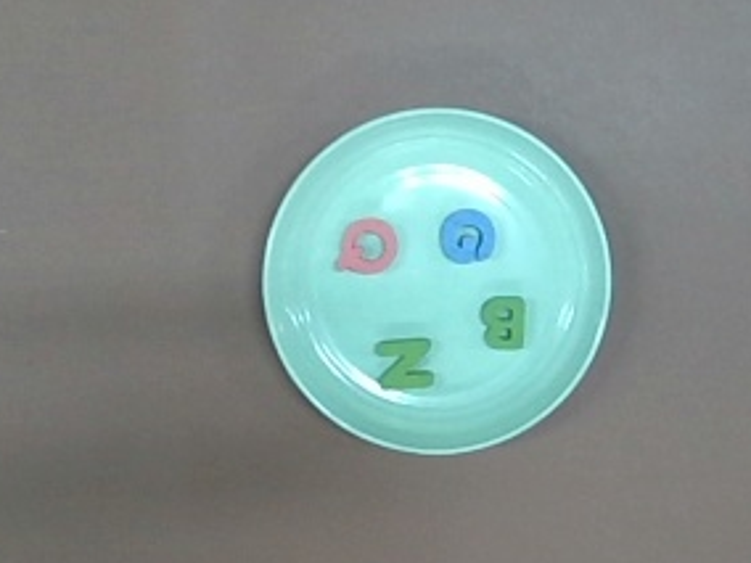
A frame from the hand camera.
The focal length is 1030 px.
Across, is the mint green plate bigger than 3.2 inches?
Yes.
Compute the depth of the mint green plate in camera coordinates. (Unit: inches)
Somewhere near 23.8 inches.
